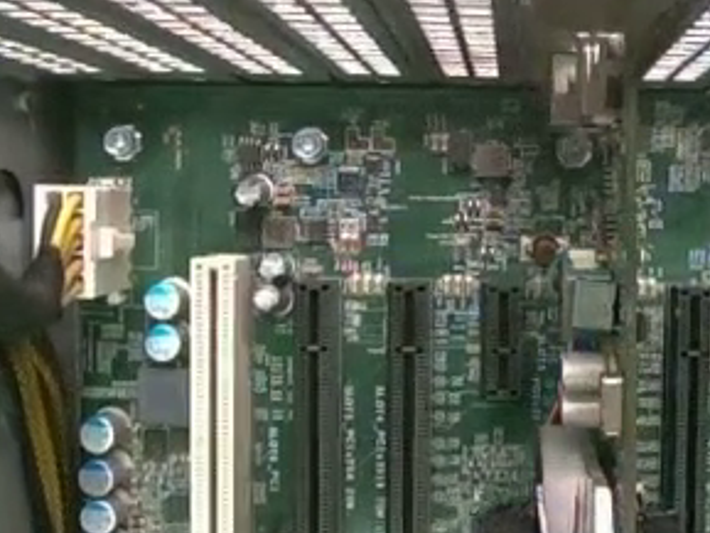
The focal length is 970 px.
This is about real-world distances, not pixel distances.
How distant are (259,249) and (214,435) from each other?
4.1cm

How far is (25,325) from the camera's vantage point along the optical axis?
0.17 m

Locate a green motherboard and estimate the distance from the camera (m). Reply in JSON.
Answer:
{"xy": [477, 288], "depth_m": 0.214}

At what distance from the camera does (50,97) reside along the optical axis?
22.5 cm

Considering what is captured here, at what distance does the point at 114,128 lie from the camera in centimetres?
22.4

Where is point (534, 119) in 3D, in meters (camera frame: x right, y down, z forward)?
(0.040, -0.033, 0.211)

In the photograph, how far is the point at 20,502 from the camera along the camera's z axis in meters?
0.22

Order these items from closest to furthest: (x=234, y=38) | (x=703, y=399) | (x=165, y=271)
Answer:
(x=234, y=38)
(x=703, y=399)
(x=165, y=271)

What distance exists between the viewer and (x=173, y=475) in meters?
0.23

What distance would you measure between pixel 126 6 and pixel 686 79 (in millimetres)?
111

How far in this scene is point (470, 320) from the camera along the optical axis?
0.705 feet

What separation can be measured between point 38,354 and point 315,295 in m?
0.06

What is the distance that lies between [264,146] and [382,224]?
31 millimetres

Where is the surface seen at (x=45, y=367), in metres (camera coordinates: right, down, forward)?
(-0.062, 0.020, 0.209)

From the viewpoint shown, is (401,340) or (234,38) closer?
(234,38)

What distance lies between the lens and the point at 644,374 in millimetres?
208

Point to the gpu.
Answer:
(578, 512)

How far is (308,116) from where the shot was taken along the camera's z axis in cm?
21.9

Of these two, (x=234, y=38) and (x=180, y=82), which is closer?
(x=234, y=38)
